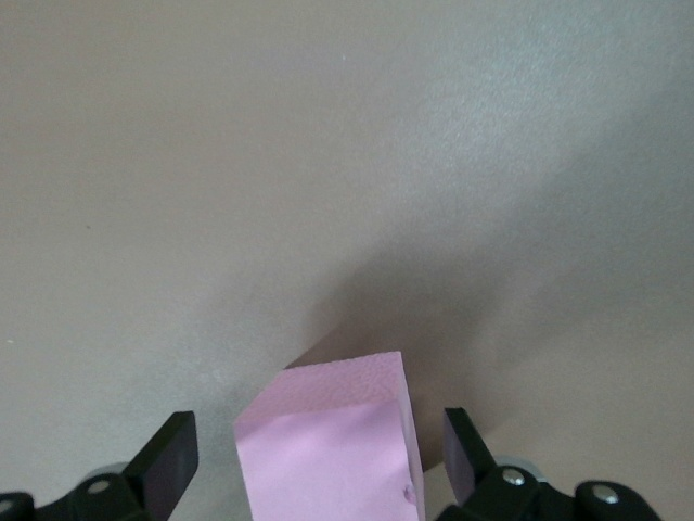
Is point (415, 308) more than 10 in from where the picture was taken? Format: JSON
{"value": false}
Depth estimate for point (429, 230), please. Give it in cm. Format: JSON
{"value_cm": 18.9}
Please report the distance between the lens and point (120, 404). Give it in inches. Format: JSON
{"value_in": 8.6}
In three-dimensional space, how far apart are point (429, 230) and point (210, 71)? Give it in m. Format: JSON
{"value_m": 0.128}
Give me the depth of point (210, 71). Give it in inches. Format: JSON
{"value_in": 7.8}
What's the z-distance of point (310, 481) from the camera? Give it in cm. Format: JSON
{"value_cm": 14.0}
